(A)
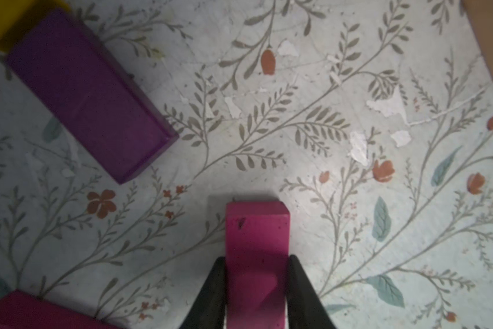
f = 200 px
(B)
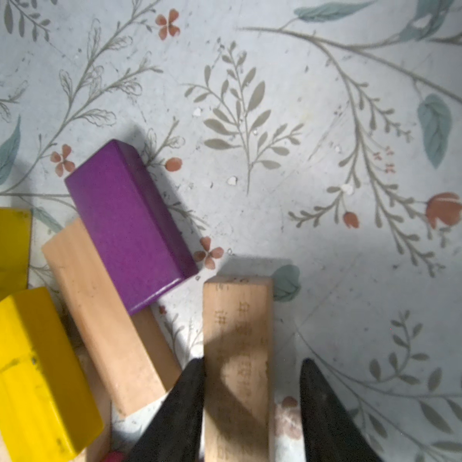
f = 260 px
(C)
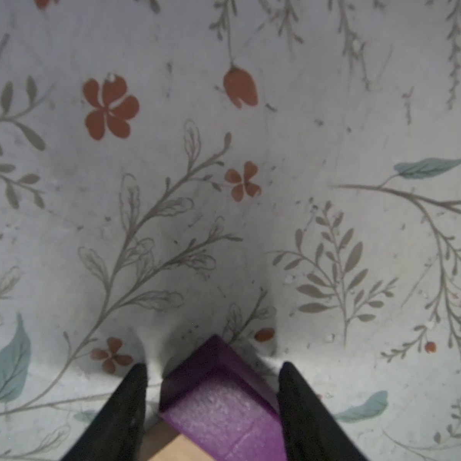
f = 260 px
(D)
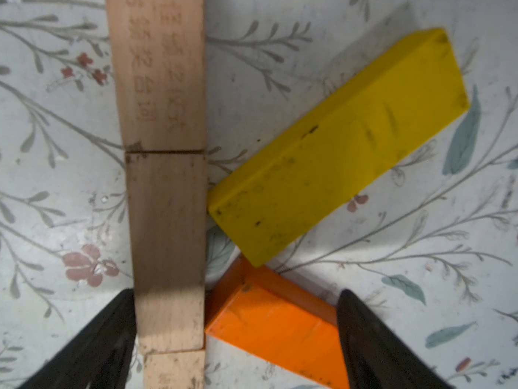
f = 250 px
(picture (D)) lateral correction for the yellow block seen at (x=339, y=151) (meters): right by 0.032
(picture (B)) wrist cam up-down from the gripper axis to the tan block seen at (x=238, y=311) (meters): up by 0.025
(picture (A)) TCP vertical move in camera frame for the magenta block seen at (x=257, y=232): up
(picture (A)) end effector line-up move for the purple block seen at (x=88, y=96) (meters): left by 0.064 and up by 0.073
